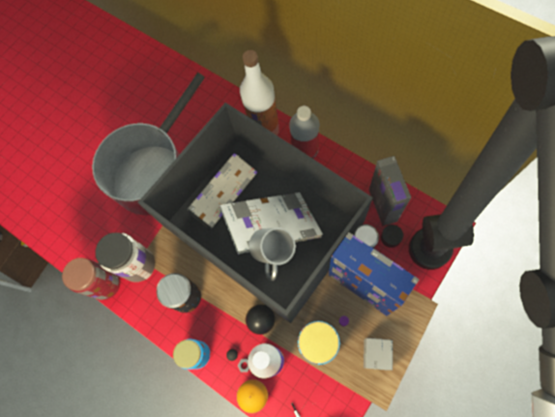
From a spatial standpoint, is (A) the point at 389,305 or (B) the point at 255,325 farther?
(B) the point at 255,325

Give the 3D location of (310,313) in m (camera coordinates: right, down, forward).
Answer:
(0.076, 0.242, 1.045)

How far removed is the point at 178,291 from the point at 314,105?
2.171ft

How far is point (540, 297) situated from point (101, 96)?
1175mm

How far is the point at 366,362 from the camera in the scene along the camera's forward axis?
3.129 feet

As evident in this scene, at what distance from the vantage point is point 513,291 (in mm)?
1872

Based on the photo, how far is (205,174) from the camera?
116.1cm

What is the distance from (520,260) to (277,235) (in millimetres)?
1385

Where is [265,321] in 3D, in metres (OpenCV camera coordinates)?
(-0.026, 0.244, 0.986)

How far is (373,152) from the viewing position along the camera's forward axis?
4.367ft

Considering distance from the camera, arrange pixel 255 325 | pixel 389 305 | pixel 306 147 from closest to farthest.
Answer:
1. pixel 389 305
2. pixel 255 325
3. pixel 306 147

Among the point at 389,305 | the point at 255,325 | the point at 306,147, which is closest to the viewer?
the point at 389,305

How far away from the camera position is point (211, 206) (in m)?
1.052

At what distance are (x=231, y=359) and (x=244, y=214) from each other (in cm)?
32.2

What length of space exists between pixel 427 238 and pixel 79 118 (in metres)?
0.968

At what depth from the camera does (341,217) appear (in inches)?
43.78

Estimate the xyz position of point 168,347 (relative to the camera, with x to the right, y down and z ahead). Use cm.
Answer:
(-24.9, 31.9, 104.7)

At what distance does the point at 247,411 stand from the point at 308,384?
14.6 cm

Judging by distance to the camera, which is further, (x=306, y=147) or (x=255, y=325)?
(x=306, y=147)

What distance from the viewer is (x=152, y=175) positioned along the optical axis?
1.189m

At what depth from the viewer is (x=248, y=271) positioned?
1.085 metres

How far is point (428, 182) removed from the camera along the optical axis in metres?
1.282
